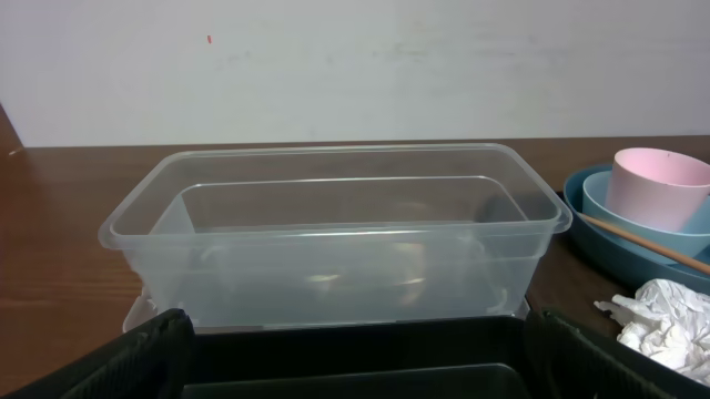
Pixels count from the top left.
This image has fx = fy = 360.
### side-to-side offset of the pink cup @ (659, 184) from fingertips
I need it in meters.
0.252 m right.

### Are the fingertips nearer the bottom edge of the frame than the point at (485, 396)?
No.

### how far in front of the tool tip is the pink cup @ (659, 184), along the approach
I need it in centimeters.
~20.3 cm.

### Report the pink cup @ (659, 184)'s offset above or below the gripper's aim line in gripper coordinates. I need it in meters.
0.047 m down.

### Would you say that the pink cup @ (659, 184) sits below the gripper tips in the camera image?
No.

